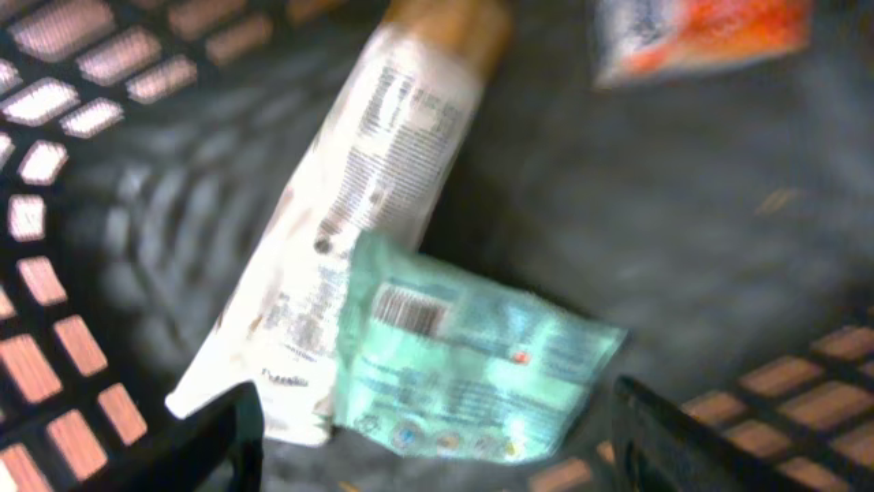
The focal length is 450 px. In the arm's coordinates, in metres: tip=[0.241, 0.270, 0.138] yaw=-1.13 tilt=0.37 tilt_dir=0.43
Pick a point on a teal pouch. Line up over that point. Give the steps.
Teal pouch: at (471, 362)
Going straight down, the gripper lands at: (434, 322)
Offset right in the picture ≈ 0.014 m
Offset up in the picture ≈ -0.019 m
Picture right, in the arm's axes = (cos(yaw), sin(yaw)) = (cos(-1.13), sin(-1.13)) = (0.427, -0.904)
Picture up, in the arm's axes = (-sin(yaw), cos(yaw)) = (0.904, 0.427)
Move = offset right × picture right + offset up × picture up = 0.014 × (0.427, -0.904) + (-0.019) × (0.904, 0.427) = (-0.011, -0.021) m
New position = tip + move = (0.241, 0.270) + (-0.011, -0.021) = (0.230, 0.249) m
Length of the move = √((-0.011)² + (-0.021)²) = 0.024 m
Lined up before the move (within 0.02 m)? 0.024 ≥ 0.02, so no
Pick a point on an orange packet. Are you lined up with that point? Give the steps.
Orange packet: at (665, 36)
Going straight down, the gripper lands at: (434, 322)
Offset right in the picture ≈ 0.093 m
Offset up in the picture ≈ 0.112 m
Picture right, in the arm's axes = (cos(yaw), sin(yaw)) = (cos(-1.13), sin(-1.13)) = (0.427, -0.904)
Picture up, in the arm's axes = (-sin(yaw), cos(yaw)) = (0.904, 0.427)
Move = offset right × picture right + offset up × picture up = 0.093 × (0.427, -0.904) + 0.112 × (0.904, 0.427) = (0.141, -0.036) m
New position = tip + move = (0.241, 0.270) + (0.141, -0.036) = (0.382, 0.234) m
Length of the move = √(0.141² + (-0.036)²) = 0.146 m
Lined up (within 0.02 m)? 0.146 ≥ 0.02, so no
